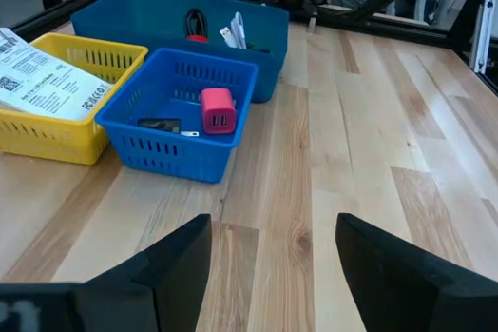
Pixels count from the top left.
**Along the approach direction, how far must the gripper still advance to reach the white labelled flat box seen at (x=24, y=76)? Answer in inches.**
~6.8 inches

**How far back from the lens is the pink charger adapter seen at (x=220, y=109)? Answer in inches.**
~12.0 inches

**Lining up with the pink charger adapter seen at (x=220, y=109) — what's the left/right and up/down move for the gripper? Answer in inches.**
1.6 inches left / 0.4 inches up

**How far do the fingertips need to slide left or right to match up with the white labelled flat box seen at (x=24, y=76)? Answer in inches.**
7.9 inches left

